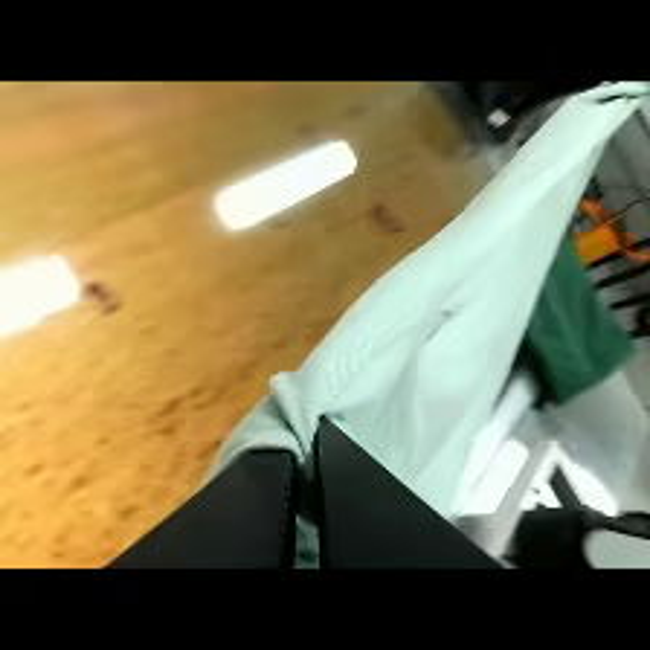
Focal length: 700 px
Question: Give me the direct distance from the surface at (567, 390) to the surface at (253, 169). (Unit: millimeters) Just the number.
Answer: 574

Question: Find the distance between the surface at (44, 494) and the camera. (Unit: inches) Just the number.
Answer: 19.8

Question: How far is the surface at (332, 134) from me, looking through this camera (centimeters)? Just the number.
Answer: 86.4

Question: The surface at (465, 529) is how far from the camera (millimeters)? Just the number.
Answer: 814

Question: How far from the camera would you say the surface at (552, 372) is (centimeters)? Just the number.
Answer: 101.7

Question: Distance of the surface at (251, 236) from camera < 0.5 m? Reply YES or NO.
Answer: NO

